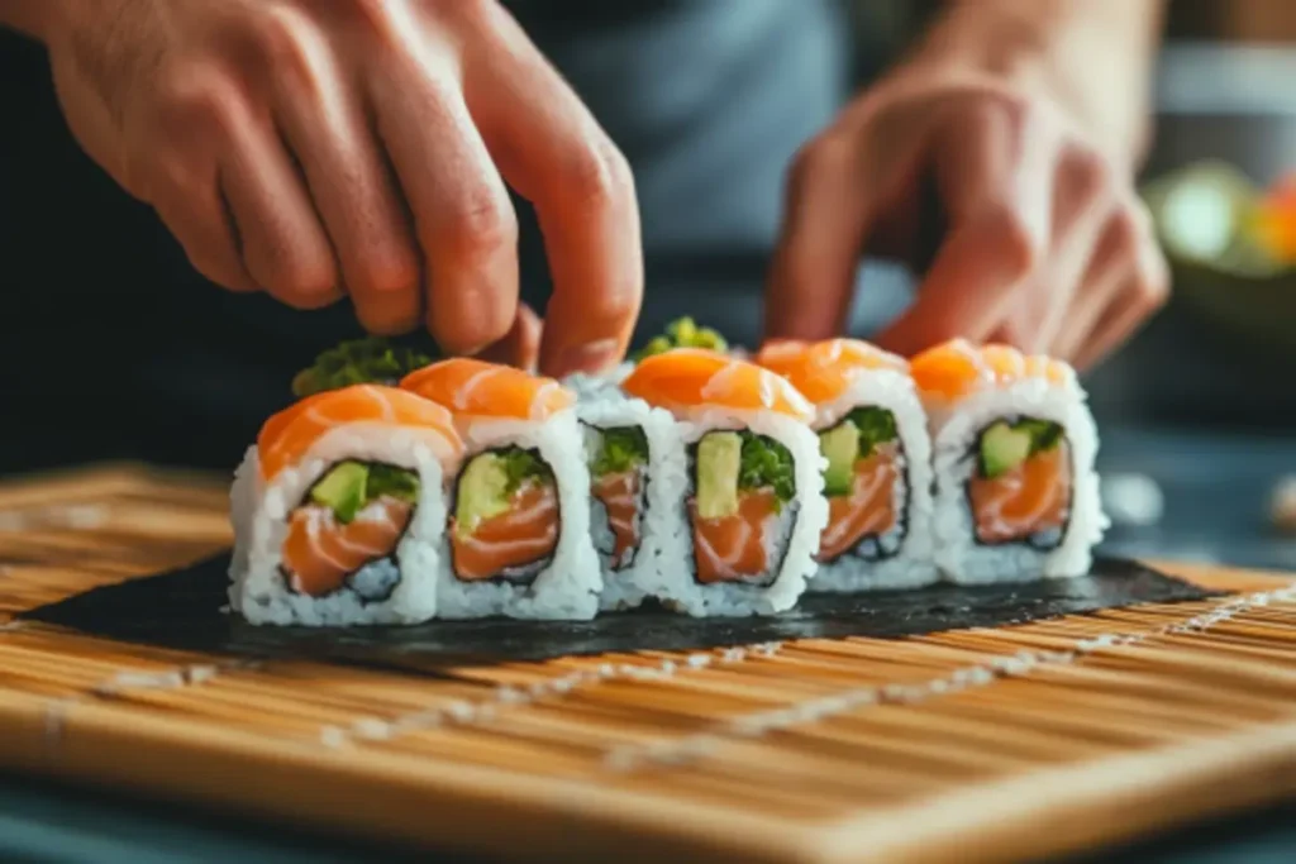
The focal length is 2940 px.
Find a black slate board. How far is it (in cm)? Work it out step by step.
Pixel: (448, 645)
Opposite edges: (32, 617), (1201, 591)
Size in the image = sqrt((1201 - 32)^2 + (617 - 591)^2) = 1169 px
Real size ≈ 21.6 cm
Distance = focal length * real size / size in the image = 2940 * 21.6 / 1169 = 54.3 cm
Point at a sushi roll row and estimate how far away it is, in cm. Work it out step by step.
Pixel: (665, 483)
Opposite edges: (237, 516), (1092, 457)
Size in the image = sqrt((1092 - 237)^2 + (516 - 457)^2) = 857 px
Real size ≈ 16.6 cm
Distance = focal length * real size / size in the image = 2940 * 16.6 / 857 = 56.9 cm
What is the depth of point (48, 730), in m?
0.46
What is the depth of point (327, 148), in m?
0.52
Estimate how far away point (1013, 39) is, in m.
0.76
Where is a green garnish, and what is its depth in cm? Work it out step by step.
Pixel: (358, 366)
Opposite edges: (292, 380), (425, 356)
Size in the image = sqrt((425 - 292)^2 + (380 - 356)^2) = 135 px
Real size ≈ 2.6 cm
Distance = focal length * real size / size in the image = 2940 * 2.6 / 135 = 56.6 cm
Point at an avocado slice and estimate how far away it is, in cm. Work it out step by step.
Pixel: (718, 475)
Opposite edges: (714, 519), (722, 433)
Size in the image = sqrt((722 - 714)^2 + (519 - 433)^2) = 86 px
Real size ≈ 1.7 cm
Distance = focal length * real size / size in the image = 2940 * 1.7 / 86 = 58.1 cm
